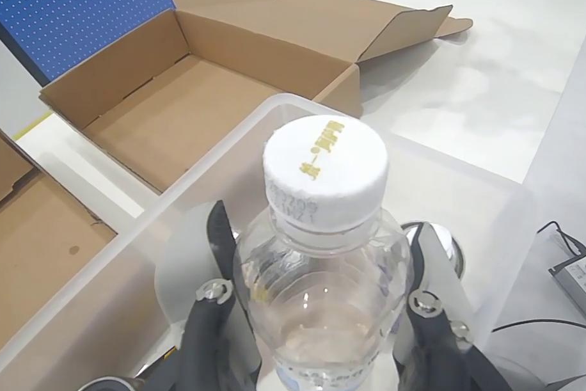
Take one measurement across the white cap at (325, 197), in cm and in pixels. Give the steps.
Actual size ≈ 3.9 cm
Opposite edges: (325, 114), (325, 250)
Size in pixels = 250 - 114 = 136 px
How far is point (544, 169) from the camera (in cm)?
115.4
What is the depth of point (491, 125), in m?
0.328
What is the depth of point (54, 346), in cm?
16.7
